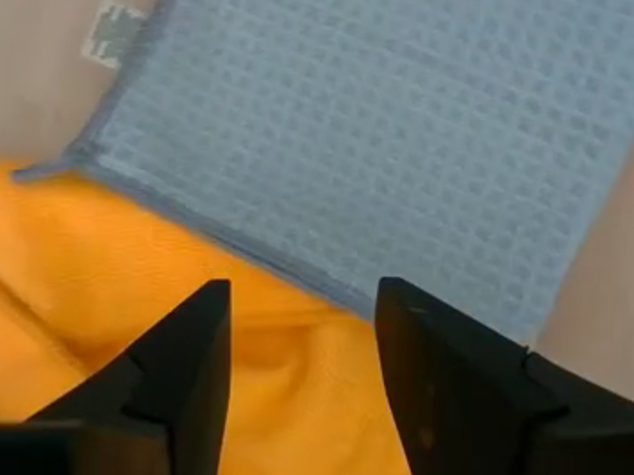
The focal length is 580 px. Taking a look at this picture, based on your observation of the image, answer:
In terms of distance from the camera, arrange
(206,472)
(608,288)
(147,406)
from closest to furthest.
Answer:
(147,406) → (206,472) → (608,288)

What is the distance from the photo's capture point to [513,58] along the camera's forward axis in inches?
8.26

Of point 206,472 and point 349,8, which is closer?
point 206,472

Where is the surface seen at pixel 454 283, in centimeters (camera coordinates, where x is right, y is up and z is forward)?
(4.8, -1.6, 21.5)

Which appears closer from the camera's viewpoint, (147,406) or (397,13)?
(147,406)

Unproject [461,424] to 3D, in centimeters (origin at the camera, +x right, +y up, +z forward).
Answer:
(1.8, -2.3, 7.6)

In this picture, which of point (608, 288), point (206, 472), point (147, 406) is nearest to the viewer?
point (147, 406)

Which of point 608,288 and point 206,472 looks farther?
point 608,288

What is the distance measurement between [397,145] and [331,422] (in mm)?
101

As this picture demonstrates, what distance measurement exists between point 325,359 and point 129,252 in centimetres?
8.1

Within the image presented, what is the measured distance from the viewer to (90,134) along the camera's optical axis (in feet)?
0.738

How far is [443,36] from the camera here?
21.1 cm

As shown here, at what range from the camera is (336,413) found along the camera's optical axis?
0.206 metres

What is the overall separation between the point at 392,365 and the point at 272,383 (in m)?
0.113

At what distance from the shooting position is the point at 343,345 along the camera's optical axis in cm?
20.6

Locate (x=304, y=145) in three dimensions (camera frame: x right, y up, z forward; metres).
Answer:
(-0.005, 0.035, 0.217)

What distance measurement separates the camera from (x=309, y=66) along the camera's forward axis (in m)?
0.216

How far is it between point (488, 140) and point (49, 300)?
0.171 metres

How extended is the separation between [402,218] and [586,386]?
5.74 inches

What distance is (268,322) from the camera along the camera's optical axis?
205 mm

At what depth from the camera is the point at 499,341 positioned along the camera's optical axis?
0.268ft

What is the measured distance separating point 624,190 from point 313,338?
11.7 cm

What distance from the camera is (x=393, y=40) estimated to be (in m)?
0.213
